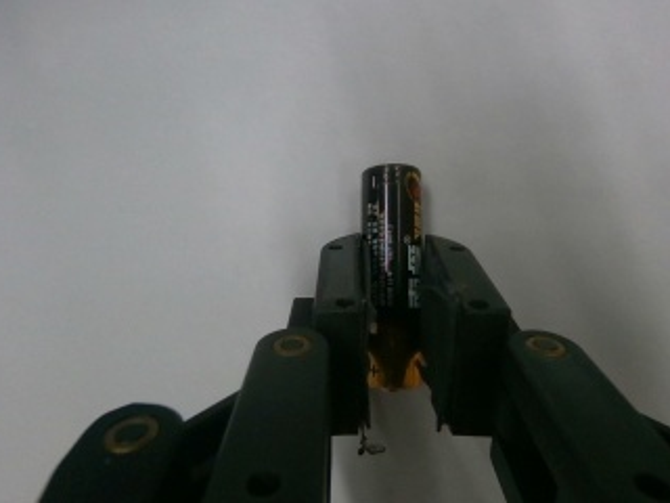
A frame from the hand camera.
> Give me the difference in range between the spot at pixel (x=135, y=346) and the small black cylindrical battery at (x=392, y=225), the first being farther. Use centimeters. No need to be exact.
2 cm
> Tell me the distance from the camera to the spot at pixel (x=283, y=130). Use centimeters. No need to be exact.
12 cm
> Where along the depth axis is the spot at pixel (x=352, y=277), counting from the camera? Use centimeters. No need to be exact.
8 cm
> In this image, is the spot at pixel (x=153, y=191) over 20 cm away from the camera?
Nope
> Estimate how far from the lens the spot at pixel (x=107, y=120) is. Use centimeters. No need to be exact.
12 cm
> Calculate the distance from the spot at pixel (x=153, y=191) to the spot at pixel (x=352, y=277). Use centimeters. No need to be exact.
6 cm
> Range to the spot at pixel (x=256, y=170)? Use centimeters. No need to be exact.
12 cm
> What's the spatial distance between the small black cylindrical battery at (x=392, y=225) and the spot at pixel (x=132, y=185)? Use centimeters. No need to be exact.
7 cm
